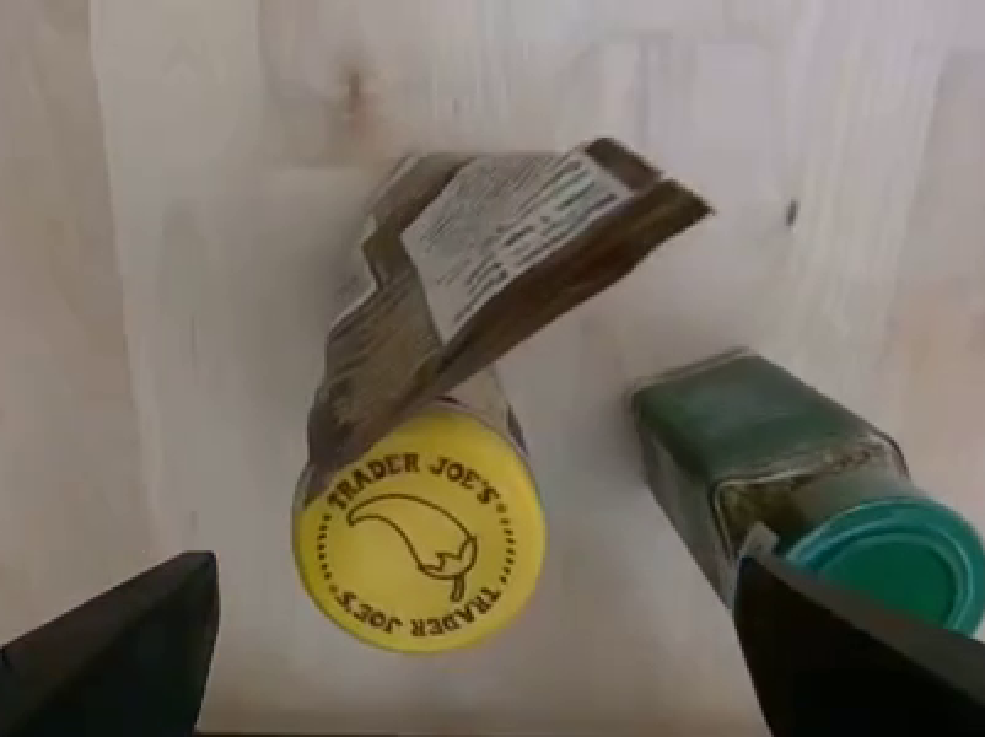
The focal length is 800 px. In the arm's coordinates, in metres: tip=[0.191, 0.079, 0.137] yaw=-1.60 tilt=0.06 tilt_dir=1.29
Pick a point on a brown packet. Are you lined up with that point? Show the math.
Brown packet: pixel (504, 232)
Going straight down, the gripper lands at: (474, 487)
Gap right in the image ≈ 0.006 m
Gap up in the image ≈ 0.041 m
Image right, in the arm's axes = (cos(yaw), sin(yaw)) = (cos(-1.60), sin(-1.60)) = (-0.029, -1.000)
Image up, in the arm's axes = (-sin(yaw), cos(yaw)) = (1.000, -0.029)
Move = gap right × image right + gap up × image up = 0.006 × (-0.029, -1.000) + 0.041 × (1.000, -0.029) = (0.041, -0.007) m
Goal = tip + move = (0.191, 0.079) + (0.041, -0.007) = (0.232, 0.072) m
Distance to move = √(0.041² + (-0.007)²) = 0.042 m
Lined up (within 0.02 m)? 0.042 ≥ 0.02, so no
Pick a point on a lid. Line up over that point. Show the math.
Lid: pixel (423, 526)
Going straight down, the gripper lands at: (474, 487)
Gap right in the image ≈ -0.009 m
Gap up in the image ≈ -0.008 m
Image right, in the arm's axes = (cos(yaw), sin(yaw)) = (cos(-1.60), sin(-1.60)) = (-0.029, -1.000)
Image up, in the arm's axes = (-sin(yaw), cos(yaw)) = (1.000, -0.029)
Move = gap right × image right + gap up × image up = -0.009 × (-0.029, -1.000) + (-0.008) × (1.000, -0.029) = (-0.008, 0.009) m
Goal = tip + move = (0.191, 0.079) + (-0.008, 0.009) = (0.183, 0.088) m
Distance to move = √((-0.008)² + 0.009²) = 0.012 m
Already lined up (within 0.02 m)? 0.012 < 0.02, so yes
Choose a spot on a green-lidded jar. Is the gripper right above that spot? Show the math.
Green-lidded jar: pixel (767, 458)
Going straight down, the gripper lands at: (474, 487)
Gap right in the image ≈ 0.067 m
Gap up in the image ≈ -0.009 m (measured parallel to the ground, though from here the point appears above the landing spot)
Image right, in the arm's axes = (cos(yaw), sin(yaw)) = (cos(-1.60), sin(-1.60)) = (-0.029, -1.000)
Image up, in the arm's axes = (-sin(yaw), cos(yaw)) = (1.000, -0.029)
Move = gap right × image right + gap up × image up = 0.067 × (-0.029, -1.000) + (-0.009) × (1.000, -0.029) = (-0.011, -0.067) m
Goal = tip + move = (0.191, 0.079) + (-0.011, -0.067) = (0.180, 0.012) m
Distance to move = √((-0.011)² + (-0.067)²) = 0.068 m
Lined up (within 0.02 m)? 0.068 ≥ 0.02, so no
